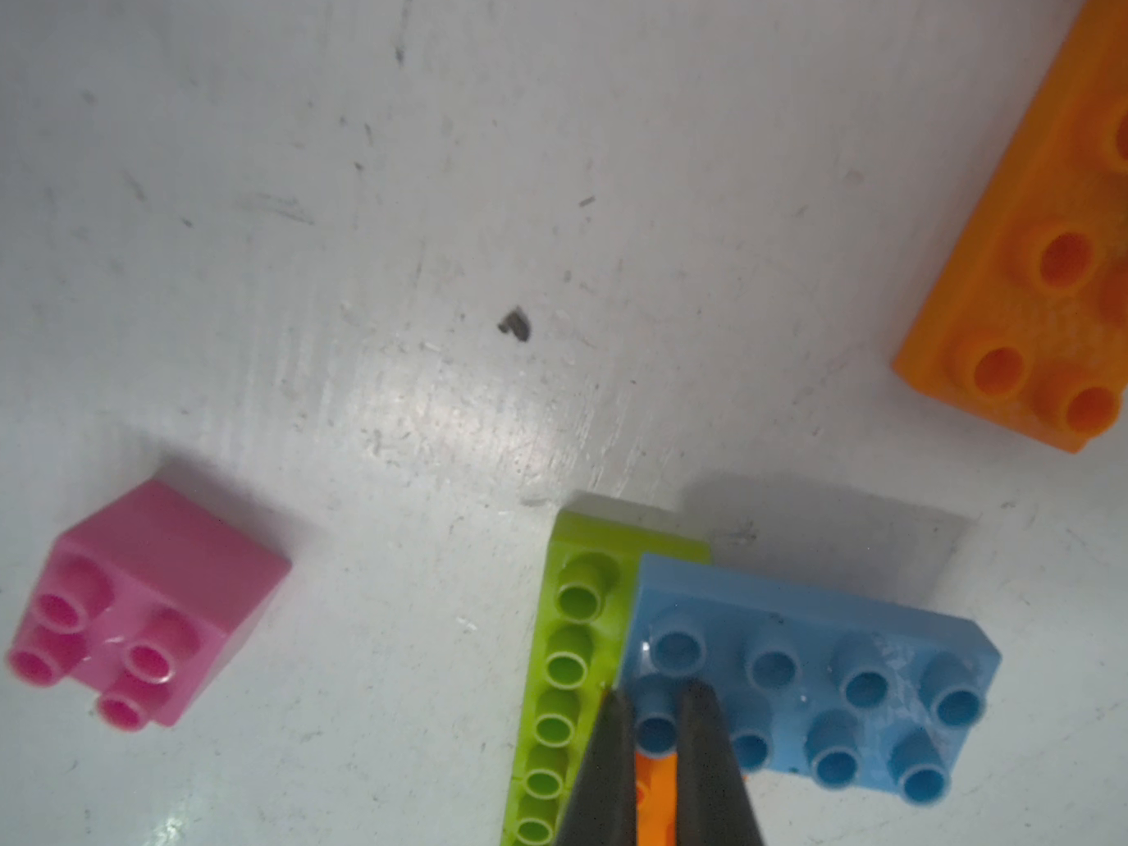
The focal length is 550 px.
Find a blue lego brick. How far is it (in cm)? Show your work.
Pixel: (848, 682)
Edges: (626, 650), (977, 722)
Span in the image = sqrt((977 - 626)^2 + (722 - 650)^2) = 358 px
True span ≈ 6.0 cm
Depth = focal length * true span / span in the image = 550 * 6.0 / 358 = 9.2 cm
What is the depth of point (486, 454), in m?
0.106
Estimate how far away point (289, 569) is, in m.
0.116
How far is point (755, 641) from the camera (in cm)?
8.7
